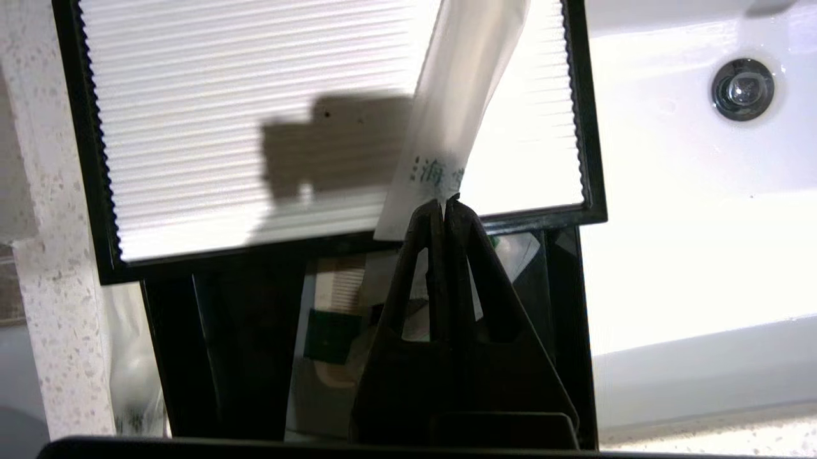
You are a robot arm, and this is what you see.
Edge to edge, the sink drain spans 57mm.
The z-distance from the camera to the sink drain is 382mm.
